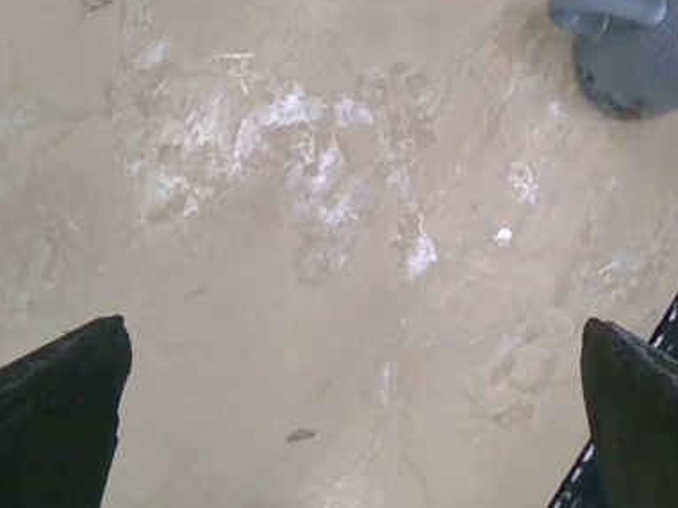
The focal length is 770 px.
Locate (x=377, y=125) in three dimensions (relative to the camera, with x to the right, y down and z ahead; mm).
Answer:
(21, -67, 398)

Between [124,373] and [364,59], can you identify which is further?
[364,59]

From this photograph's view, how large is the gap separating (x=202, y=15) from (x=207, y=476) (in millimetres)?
231

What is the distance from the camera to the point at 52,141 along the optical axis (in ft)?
1.227

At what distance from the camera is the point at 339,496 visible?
40.7 cm

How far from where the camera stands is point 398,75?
39.8 cm

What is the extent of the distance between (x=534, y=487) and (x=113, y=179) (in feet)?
0.909

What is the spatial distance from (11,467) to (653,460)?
0.087m

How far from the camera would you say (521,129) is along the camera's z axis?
410 mm

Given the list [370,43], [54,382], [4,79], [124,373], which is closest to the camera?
[54,382]

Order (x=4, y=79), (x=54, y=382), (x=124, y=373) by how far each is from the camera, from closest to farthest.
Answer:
(x=54, y=382)
(x=124, y=373)
(x=4, y=79)

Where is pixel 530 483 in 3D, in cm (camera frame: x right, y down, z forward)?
(10.7, 12.7, 42.3)

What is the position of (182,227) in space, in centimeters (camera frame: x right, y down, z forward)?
(-7.6, -1.4, 38.6)

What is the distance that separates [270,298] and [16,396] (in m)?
0.288

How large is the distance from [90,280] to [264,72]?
5.25 inches

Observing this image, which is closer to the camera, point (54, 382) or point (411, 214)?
point (54, 382)

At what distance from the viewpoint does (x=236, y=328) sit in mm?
393

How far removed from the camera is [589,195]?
0.418m

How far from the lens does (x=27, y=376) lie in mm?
113

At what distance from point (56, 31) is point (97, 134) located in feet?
0.173

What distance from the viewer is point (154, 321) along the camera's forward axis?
38.7cm

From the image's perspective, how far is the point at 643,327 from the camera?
42.9 cm
